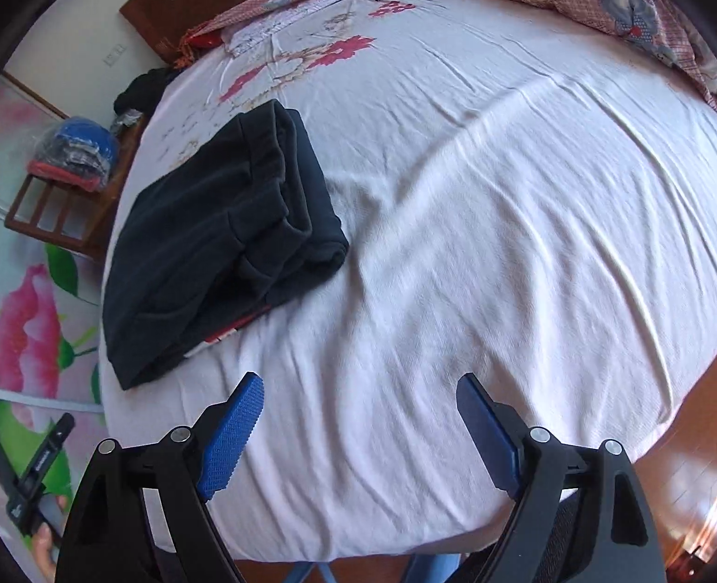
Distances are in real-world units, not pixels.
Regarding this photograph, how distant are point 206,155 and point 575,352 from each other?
1.142 feet

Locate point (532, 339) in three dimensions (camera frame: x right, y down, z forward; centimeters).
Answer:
(11.0, 2.9, 15.6)

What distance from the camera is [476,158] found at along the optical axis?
0.673ft

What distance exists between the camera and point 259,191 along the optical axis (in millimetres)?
162

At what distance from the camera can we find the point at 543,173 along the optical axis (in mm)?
183

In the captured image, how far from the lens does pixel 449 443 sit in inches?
6.33

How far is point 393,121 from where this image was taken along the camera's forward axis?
0.817ft

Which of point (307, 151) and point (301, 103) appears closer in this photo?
point (307, 151)

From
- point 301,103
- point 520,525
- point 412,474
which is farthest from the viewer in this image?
point 301,103

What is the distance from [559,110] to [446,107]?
122mm

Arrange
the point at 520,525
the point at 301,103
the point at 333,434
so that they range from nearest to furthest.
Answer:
the point at 520,525 → the point at 333,434 → the point at 301,103

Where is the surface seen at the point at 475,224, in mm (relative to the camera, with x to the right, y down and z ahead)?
(84, -49, 190)

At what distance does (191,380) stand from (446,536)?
10.49 inches

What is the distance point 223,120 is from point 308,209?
0.362m

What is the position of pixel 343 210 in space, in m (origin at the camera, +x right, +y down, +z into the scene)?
(-0.012, -0.067, 0.232)

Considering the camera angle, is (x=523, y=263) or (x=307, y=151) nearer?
(x=523, y=263)

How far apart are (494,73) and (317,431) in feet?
1.325

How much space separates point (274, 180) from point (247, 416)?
136mm

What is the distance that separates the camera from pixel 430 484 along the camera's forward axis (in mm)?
157

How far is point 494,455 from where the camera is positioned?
0.239ft

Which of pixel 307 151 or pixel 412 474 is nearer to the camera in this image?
pixel 412 474

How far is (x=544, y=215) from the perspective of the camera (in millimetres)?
174

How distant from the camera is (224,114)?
1.308ft
